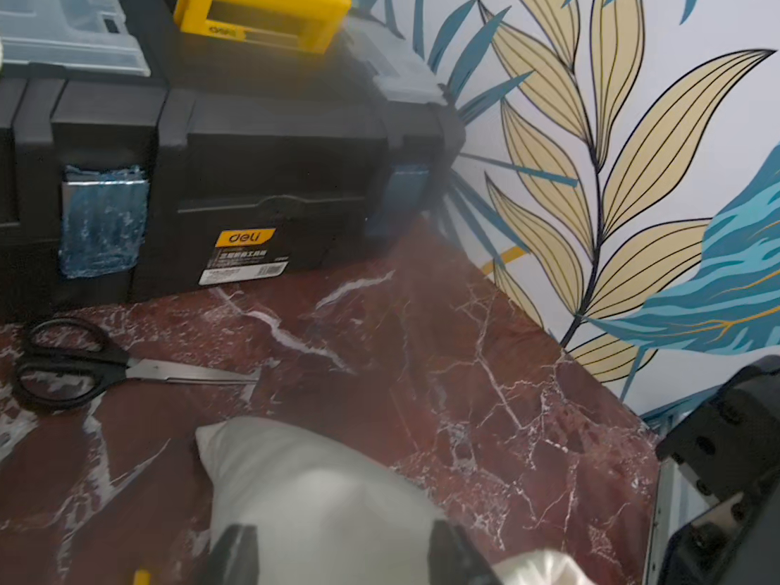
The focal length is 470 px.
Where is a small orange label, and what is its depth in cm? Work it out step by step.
Location: (255, 235)
Opposite edges: (218, 239), (272, 235)
Apparent size = sqrt((272 - 218)**2 + (239 - 235)**2) = 54 px
Physical size ~ 4.7 cm
Distance = focal length * physical size / apparent size = 470 * 4.7 / 54 = 40.9 cm
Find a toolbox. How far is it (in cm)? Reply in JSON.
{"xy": [189, 161], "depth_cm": 30.3}
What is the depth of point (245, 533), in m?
0.087
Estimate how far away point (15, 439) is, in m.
0.303
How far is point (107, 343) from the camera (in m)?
0.356
